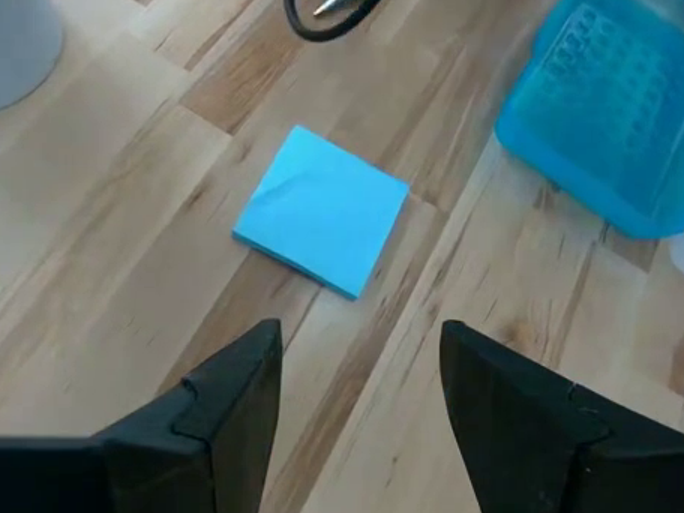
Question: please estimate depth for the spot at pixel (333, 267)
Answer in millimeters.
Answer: Its depth is about 263 mm.

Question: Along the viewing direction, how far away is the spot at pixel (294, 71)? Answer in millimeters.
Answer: 305 mm or so.

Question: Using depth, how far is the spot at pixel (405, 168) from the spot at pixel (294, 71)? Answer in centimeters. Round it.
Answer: The distance is about 9 cm.

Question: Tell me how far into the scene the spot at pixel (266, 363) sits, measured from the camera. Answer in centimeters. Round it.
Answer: That's 8 cm.

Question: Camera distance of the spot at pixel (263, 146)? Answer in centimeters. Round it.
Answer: I'd say 28 cm.

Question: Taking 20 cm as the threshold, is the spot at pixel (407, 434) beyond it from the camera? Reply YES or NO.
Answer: YES

